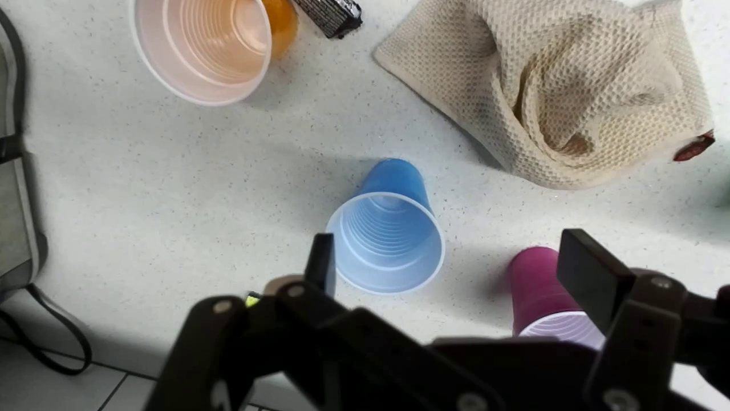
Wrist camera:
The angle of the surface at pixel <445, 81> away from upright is 70°.
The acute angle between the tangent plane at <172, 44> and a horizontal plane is 78°.
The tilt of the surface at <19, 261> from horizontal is 89°.
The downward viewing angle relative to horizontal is 62°.
